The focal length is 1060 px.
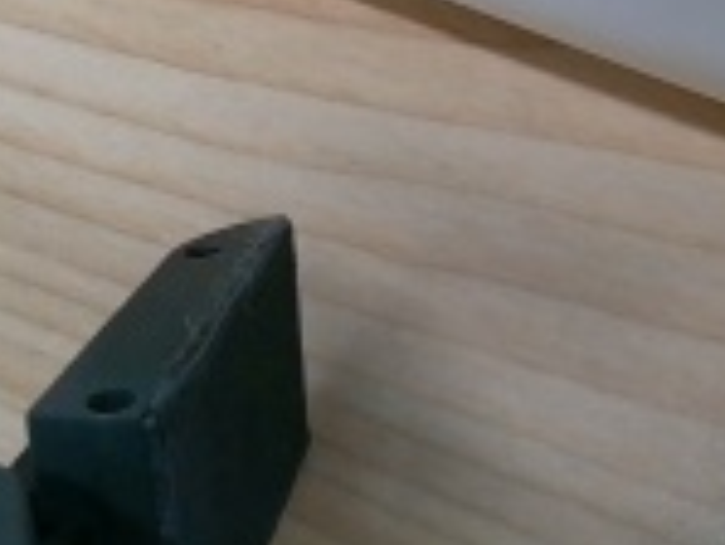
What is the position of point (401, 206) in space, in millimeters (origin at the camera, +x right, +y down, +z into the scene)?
(5, -7, 119)

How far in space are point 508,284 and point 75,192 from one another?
0.050m

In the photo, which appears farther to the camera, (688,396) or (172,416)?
(688,396)

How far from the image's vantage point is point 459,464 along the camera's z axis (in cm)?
10.4

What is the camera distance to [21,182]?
127 mm

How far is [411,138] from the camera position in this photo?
0.123m

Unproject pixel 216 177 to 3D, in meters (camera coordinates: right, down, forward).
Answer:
(-0.016, -0.011, 0.124)

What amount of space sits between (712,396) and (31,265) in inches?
2.92

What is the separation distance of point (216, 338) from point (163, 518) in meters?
0.013

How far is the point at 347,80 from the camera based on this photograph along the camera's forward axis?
0.128 meters

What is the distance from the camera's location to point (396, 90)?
0.416ft

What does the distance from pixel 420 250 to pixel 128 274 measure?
32 millimetres

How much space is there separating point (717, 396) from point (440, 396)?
28 mm

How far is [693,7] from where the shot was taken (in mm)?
98

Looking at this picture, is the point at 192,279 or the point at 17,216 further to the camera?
the point at 17,216

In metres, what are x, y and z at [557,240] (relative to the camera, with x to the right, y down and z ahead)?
(0.022, -0.003, 0.114)

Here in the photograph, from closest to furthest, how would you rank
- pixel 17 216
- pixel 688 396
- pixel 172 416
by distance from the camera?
pixel 172 416 → pixel 688 396 → pixel 17 216

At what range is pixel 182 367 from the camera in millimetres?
67

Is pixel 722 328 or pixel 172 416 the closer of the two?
pixel 172 416

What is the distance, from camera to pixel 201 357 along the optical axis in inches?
2.74

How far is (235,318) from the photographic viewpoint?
0.076m

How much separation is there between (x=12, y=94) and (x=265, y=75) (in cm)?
3.0

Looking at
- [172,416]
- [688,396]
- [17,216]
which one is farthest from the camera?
[17,216]
